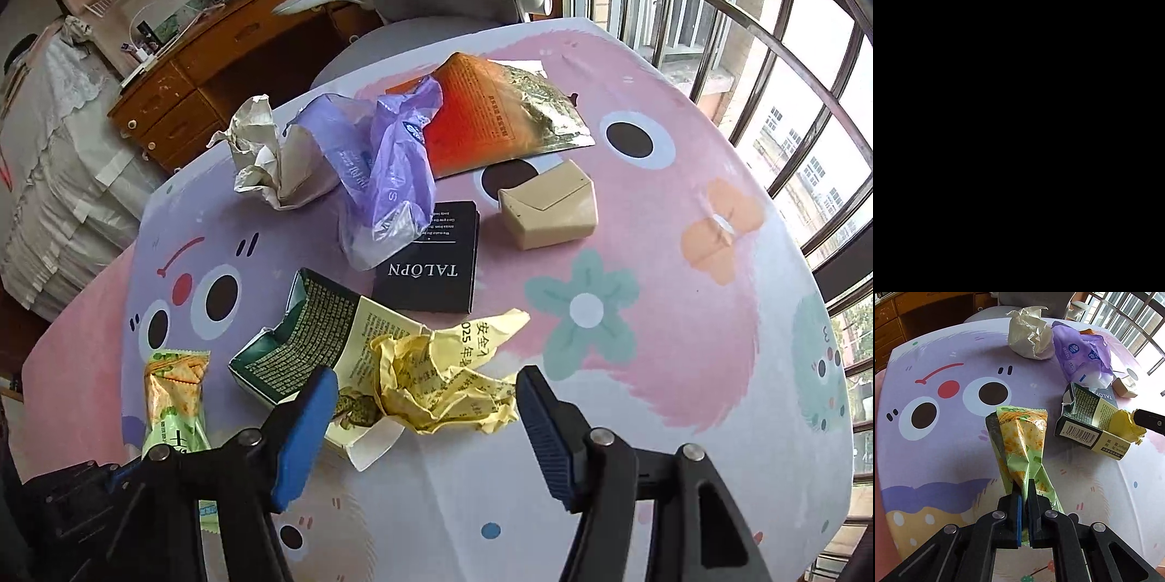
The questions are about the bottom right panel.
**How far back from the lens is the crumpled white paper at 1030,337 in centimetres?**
about 22.5 cm

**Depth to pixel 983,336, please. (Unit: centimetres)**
about 27.6 cm

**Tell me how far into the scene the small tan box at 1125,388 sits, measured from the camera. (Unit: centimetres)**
about 25.5 cm

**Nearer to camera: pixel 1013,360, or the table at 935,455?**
the table at 935,455

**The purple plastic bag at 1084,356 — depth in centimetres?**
about 21.5 cm

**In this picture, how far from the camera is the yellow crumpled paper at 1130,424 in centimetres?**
about 15.2 cm

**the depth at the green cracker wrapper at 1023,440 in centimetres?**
about 11.0 cm

